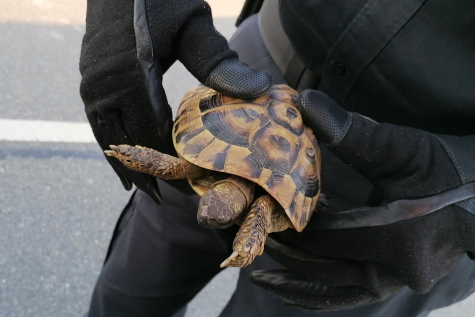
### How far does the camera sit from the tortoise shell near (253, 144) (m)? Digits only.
0.437

